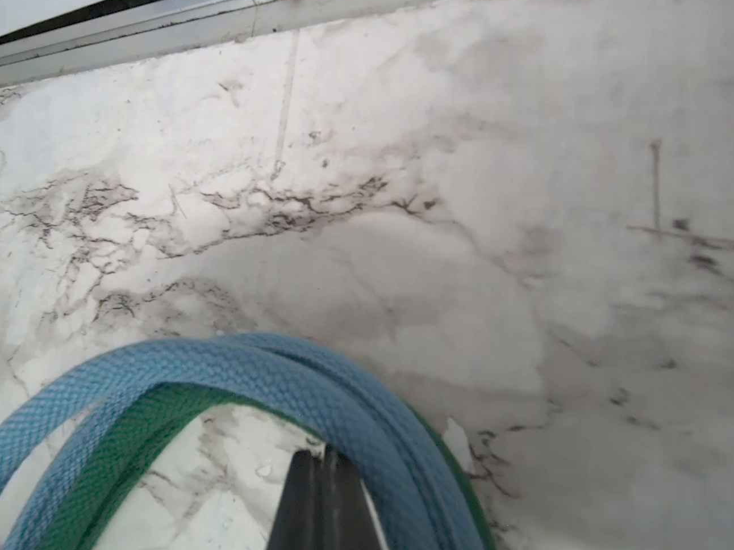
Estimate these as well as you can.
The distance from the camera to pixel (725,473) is 10.6 centimetres.
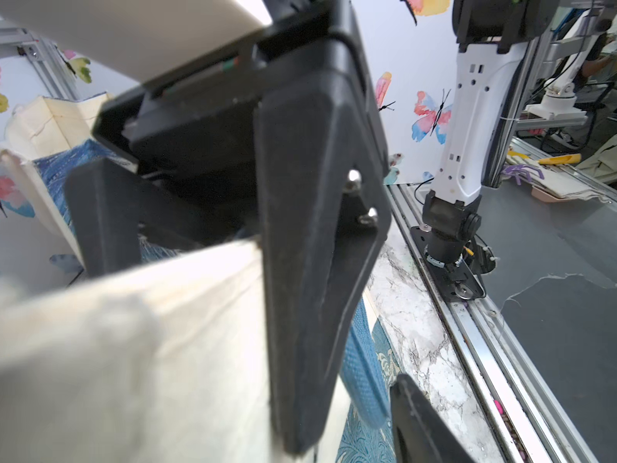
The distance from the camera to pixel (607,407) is 29.2 centimetres.
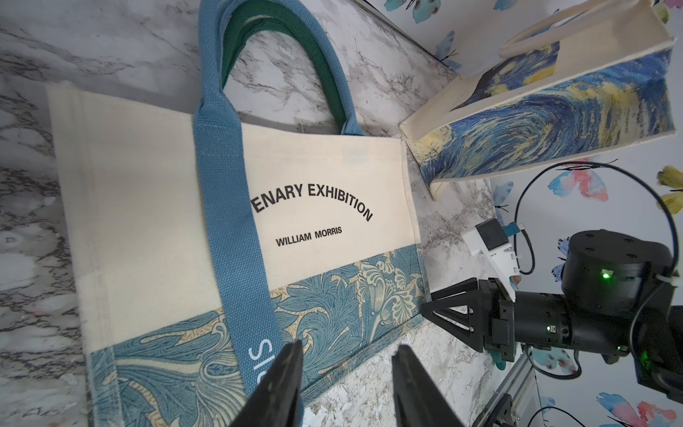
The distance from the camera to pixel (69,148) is 15.8 centimetres.
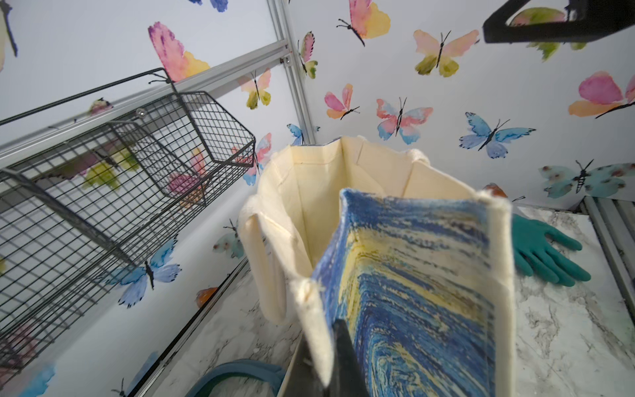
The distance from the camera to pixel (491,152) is 55.1 centimetres.
